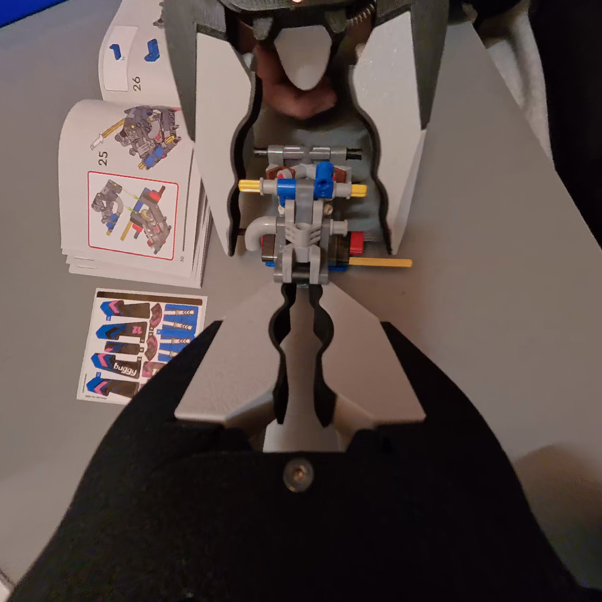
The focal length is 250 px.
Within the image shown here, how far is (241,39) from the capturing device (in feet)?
0.39

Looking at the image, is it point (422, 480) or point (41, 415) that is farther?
point (41, 415)

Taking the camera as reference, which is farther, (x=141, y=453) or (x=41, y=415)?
(x=41, y=415)

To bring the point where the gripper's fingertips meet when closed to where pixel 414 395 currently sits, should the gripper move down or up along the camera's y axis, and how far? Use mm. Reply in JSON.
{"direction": "down", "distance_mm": 41}

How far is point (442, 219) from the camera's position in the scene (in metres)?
0.17

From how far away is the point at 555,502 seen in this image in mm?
146

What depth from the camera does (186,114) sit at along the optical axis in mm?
120

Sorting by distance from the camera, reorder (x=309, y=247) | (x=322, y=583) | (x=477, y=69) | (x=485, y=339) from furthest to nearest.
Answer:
(x=477, y=69) > (x=485, y=339) > (x=309, y=247) > (x=322, y=583)

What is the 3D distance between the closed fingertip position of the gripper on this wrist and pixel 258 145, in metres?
0.11

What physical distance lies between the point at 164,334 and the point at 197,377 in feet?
0.41

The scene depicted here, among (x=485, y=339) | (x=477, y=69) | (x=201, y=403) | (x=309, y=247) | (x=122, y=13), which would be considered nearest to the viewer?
(x=201, y=403)

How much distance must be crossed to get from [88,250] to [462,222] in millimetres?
266

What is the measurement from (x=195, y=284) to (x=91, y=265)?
3.23 inches

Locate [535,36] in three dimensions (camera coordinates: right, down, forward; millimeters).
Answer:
(205, -230, 220)

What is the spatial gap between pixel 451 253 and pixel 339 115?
12.9 centimetres

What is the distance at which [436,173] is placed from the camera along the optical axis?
17.6 cm

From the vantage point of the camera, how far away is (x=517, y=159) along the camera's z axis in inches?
6.78

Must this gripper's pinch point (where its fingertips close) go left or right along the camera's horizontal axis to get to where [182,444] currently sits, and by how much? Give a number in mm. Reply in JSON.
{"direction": "left", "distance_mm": 28}

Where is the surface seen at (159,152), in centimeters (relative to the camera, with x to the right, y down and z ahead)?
(-9.6, -10.1, 17.2)

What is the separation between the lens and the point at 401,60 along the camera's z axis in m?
0.10

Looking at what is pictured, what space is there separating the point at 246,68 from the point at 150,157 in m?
0.10

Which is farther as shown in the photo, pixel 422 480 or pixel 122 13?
pixel 122 13

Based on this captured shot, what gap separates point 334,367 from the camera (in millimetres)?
78

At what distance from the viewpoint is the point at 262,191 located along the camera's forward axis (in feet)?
0.36

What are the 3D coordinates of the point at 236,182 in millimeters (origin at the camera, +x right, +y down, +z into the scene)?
(-34, -63, 134)

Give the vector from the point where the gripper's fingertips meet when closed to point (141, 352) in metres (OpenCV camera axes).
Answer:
(-0.112, 0.051, 0.026)

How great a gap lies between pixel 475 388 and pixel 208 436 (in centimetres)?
16.5
